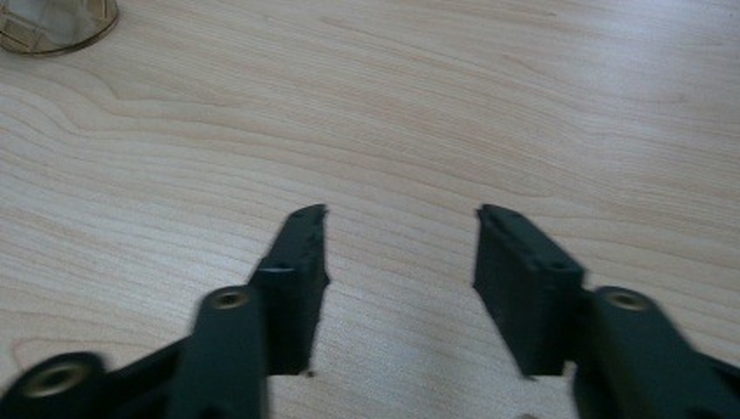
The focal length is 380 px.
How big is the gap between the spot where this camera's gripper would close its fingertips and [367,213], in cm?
5.0

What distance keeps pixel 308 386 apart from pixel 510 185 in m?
0.118

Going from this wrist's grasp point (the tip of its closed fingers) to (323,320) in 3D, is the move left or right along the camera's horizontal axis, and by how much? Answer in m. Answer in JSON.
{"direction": "left", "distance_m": 0.025}

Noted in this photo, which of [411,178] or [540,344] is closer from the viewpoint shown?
[540,344]

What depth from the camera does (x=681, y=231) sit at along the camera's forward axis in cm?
15.8

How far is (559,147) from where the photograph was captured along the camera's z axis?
0.183m

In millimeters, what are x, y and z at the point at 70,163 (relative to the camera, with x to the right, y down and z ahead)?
(-140, -21, 176)

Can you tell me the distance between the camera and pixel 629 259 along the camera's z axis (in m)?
0.150

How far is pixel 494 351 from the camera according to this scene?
131mm

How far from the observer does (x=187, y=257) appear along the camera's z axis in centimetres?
15.0

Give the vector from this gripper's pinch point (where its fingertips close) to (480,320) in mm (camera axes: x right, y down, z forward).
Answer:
(31, 34, 24)

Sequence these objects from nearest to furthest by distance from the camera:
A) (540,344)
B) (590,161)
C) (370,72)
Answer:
(540,344) → (590,161) → (370,72)

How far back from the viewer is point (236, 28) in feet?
0.776

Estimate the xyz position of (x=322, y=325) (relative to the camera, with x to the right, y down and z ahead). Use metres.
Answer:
(-0.017, 0.042, 0.136)

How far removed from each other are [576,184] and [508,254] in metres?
0.112

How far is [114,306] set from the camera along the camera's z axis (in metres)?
0.139

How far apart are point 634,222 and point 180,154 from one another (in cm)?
20.6

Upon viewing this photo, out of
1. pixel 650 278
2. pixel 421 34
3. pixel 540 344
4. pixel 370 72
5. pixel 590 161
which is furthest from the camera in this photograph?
pixel 421 34

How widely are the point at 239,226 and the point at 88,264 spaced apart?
0.059 meters

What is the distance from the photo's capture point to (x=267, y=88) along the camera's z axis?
206mm

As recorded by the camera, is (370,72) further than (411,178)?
Yes

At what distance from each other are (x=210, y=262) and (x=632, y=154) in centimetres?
19.7

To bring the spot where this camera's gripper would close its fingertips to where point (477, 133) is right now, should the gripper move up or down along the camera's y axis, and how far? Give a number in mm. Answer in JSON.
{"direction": "up", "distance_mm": 44}

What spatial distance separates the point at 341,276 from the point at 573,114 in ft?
0.483

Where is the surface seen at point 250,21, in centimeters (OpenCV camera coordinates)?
(-7.6, -11.9, 24.1)

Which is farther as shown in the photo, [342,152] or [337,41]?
[337,41]

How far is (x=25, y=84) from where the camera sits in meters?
0.207
